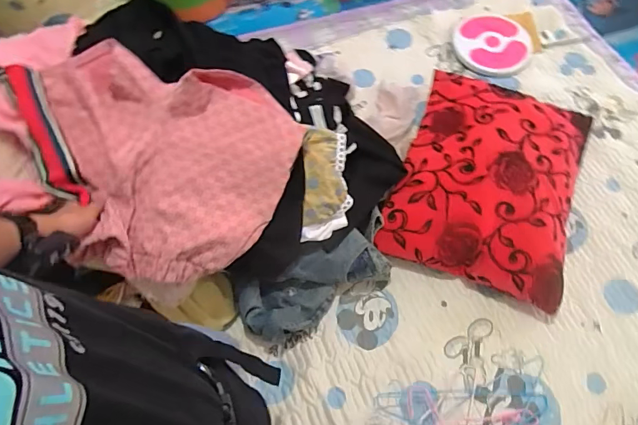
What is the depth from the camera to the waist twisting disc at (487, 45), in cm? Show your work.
Edges: (451, 44), (532, 44)
Actual size across the view ~ 26.9 cm
Size in the image = 532 - 451 = 81 px
Focal length ~ 420 px
Depth = focal length * actual size / size in the image = 420 * 26.9 / 81 = 139.5 cm
